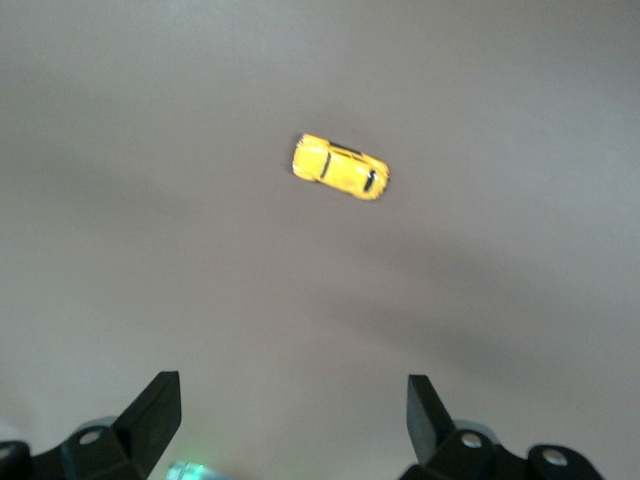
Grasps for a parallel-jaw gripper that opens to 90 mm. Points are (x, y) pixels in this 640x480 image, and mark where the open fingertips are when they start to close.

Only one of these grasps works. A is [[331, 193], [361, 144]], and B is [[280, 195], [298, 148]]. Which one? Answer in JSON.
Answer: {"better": "A", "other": "finger_hits_object"}

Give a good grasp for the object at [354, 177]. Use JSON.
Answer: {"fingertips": [[332, 194], [350, 139]]}

